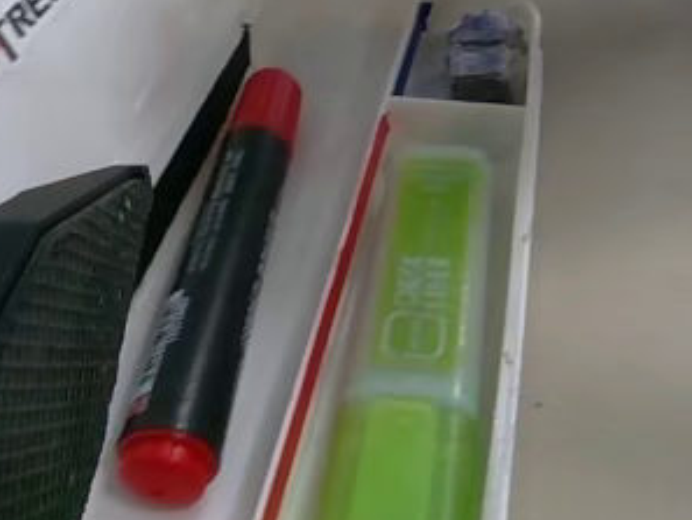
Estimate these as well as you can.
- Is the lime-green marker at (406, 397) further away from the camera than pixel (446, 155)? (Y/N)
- N
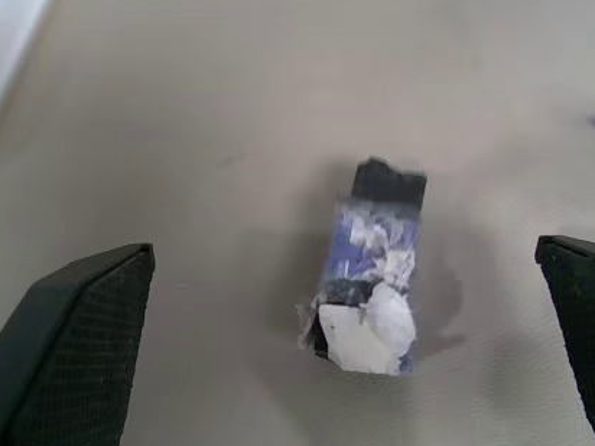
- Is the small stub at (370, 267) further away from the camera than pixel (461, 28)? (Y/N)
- N
